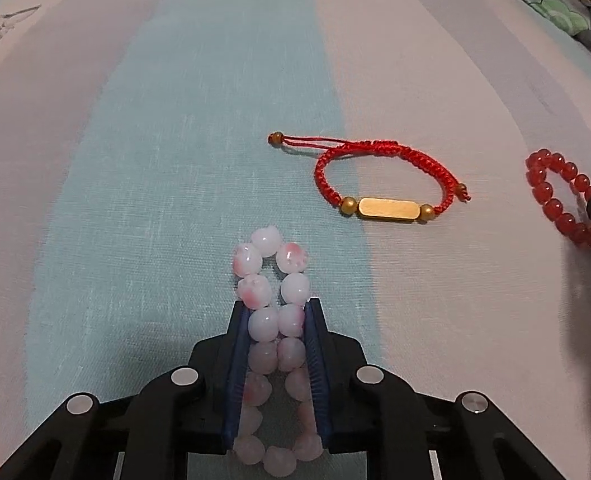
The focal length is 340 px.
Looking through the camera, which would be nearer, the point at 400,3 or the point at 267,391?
the point at 267,391

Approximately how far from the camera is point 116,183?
0.151 meters

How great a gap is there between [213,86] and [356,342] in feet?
0.559

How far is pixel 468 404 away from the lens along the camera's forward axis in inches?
2.52

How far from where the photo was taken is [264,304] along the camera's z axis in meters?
0.122

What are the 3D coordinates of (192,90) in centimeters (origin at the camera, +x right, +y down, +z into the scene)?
(-6.2, -9.1, 18.8)

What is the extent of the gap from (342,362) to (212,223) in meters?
0.088

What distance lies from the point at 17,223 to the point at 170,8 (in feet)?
0.771

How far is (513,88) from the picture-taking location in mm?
255

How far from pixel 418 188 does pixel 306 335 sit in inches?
4.08

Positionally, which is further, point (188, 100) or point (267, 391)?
point (188, 100)

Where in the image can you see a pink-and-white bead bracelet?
[264, 255]

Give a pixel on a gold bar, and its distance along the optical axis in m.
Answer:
(382, 208), 0.156 m

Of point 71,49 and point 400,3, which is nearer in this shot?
point 71,49

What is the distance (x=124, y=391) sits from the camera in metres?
0.111

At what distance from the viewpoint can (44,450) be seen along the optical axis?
45 millimetres

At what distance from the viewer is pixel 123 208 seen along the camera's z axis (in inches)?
5.72

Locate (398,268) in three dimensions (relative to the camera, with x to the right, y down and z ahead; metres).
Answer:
(0.046, 0.013, 0.149)

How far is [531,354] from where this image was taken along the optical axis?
0.454 ft
